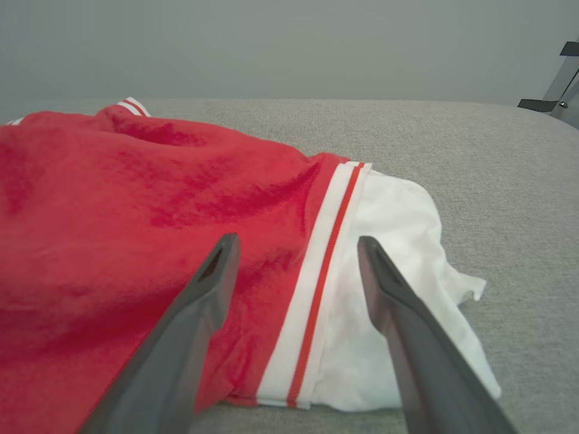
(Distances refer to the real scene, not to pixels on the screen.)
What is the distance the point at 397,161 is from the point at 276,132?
3.72 inches

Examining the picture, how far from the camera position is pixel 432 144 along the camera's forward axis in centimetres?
23.2

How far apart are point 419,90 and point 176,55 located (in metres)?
0.381

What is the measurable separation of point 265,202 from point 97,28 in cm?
46.4

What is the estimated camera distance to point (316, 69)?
450mm

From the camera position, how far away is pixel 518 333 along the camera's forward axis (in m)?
0.127

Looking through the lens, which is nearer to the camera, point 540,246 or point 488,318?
point 488,318

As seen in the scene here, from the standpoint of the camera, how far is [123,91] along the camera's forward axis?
49.0 centimetres

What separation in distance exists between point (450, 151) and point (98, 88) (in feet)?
1.781

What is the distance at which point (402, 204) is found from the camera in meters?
0.161

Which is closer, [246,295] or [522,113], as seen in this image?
[246,295]

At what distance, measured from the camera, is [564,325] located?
13.0cm

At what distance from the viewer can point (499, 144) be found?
0.241 m

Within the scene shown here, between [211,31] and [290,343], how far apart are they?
45.3cm

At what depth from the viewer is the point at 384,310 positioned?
0.264 feet

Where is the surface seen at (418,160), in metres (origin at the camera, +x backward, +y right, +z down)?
(-0.215, 0.093, -0.041)

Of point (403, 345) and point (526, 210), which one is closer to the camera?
point (403, 345)

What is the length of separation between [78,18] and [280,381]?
1.824ft

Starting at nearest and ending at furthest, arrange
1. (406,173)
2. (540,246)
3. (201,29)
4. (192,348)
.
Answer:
(192,348) < (540,246) < (406,173) < (201,29)

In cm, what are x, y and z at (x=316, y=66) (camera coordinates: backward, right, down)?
(-44.7, 4.0, -22.8)

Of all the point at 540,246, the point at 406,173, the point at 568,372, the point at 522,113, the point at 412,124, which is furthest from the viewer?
the point at 522,113

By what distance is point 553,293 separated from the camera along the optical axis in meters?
0.142

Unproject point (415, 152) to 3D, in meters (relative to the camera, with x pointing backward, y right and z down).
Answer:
(-0.222, 0.094, -0.048)
